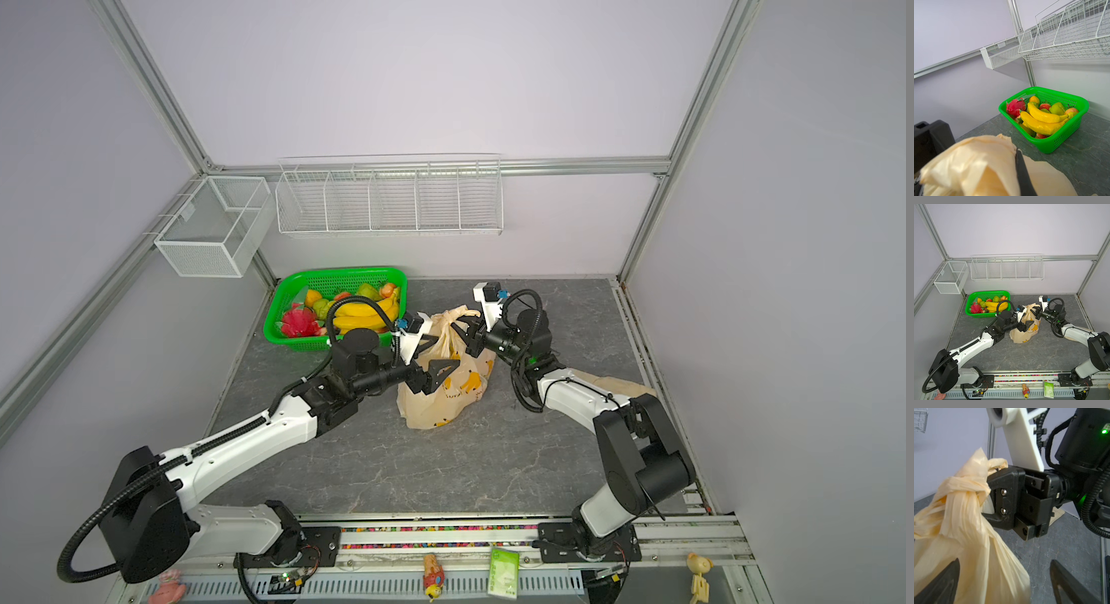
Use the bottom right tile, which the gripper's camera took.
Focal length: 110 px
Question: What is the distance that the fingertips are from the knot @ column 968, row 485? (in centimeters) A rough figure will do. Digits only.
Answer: 7

